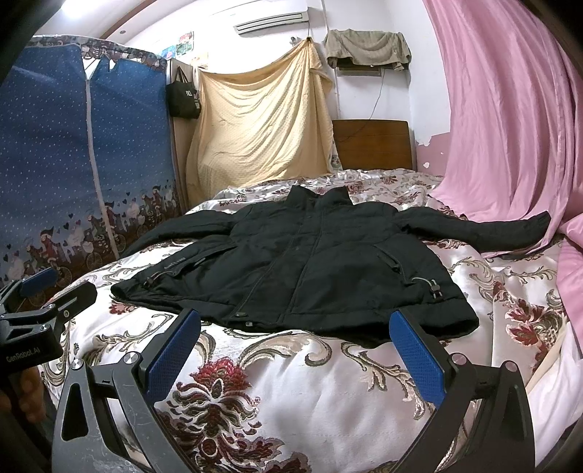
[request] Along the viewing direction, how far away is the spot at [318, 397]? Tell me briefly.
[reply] 5.0 inches or so.
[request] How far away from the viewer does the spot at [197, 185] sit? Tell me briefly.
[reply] 62.9 inches, roughly.
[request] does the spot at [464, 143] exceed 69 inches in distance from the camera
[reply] No
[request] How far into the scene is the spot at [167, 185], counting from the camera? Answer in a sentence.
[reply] The spot at [167, 185] sits about 50.7 inches away.
